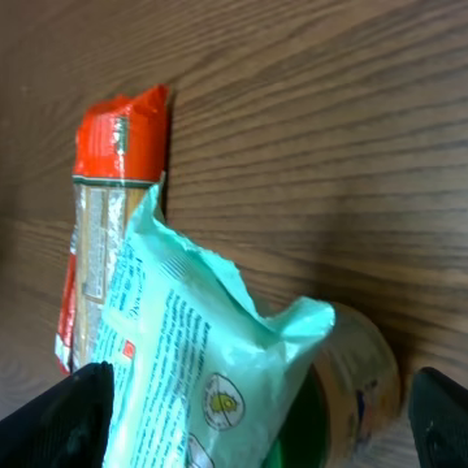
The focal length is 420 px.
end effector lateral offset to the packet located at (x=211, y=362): left: 1 centimeter
